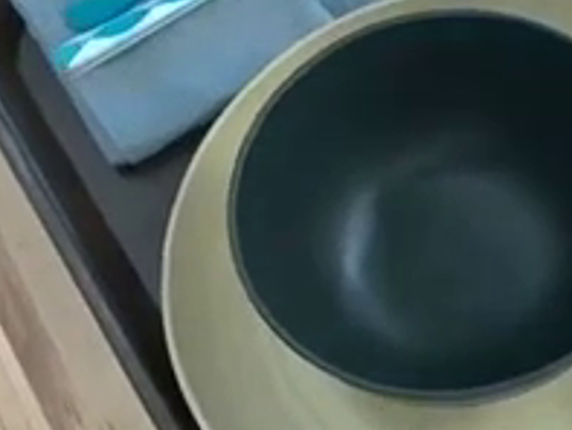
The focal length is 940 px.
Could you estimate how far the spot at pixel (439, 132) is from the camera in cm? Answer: 37.5
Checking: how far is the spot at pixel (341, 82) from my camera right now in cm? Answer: 35.7
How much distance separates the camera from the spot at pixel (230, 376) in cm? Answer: 37.1
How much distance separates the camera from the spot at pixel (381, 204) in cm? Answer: 38.0
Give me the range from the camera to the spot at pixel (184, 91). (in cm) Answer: 45.6
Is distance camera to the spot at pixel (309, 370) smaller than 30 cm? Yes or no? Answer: No
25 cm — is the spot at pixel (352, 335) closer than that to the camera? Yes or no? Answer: No
